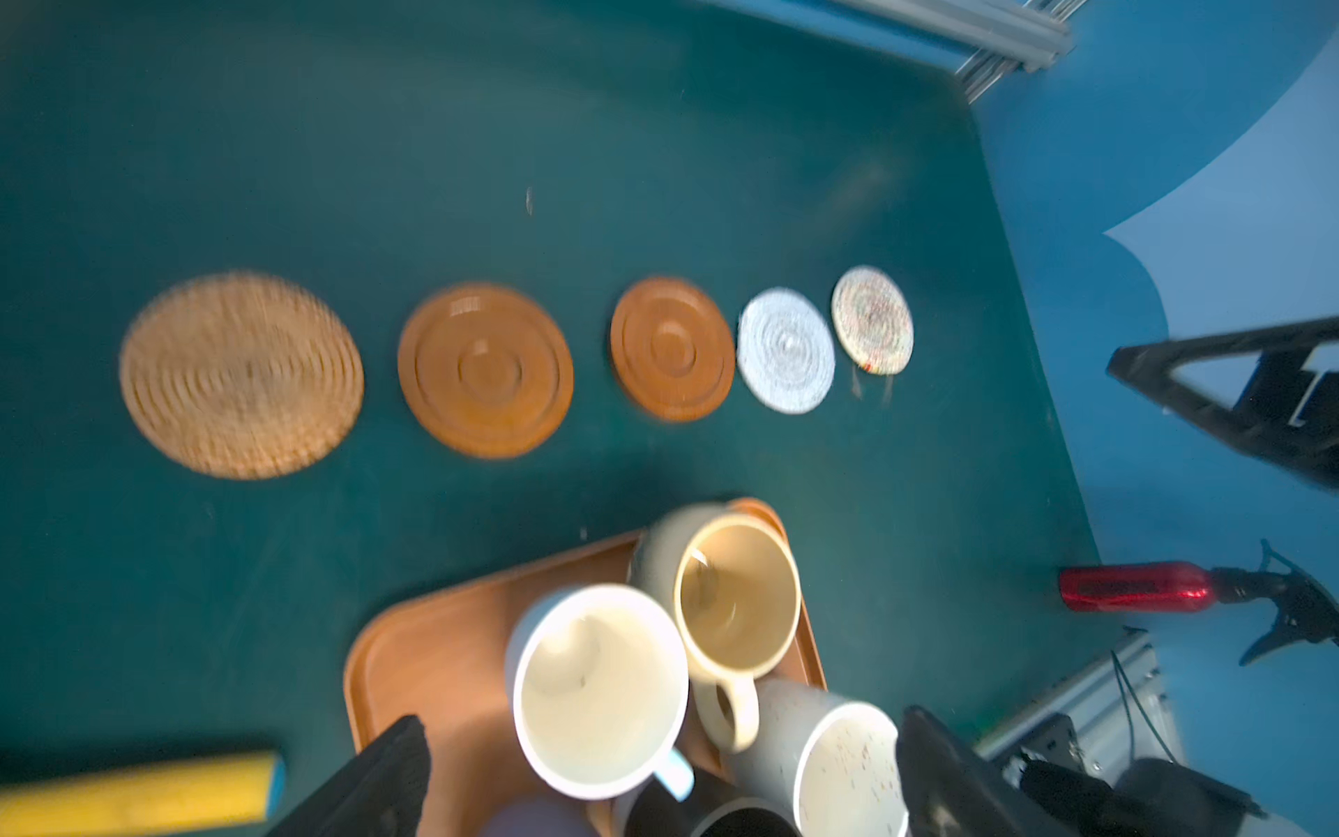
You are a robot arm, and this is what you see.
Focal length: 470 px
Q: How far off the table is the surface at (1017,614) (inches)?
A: 0.0
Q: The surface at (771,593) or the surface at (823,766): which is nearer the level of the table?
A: surface at (823,766)
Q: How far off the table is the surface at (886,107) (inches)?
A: 0.0
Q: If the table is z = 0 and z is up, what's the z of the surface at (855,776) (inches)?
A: 2.4
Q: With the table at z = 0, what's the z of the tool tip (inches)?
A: 8.9
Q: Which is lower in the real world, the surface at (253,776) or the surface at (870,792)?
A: surface at (253,776)
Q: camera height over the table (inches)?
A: 12.5
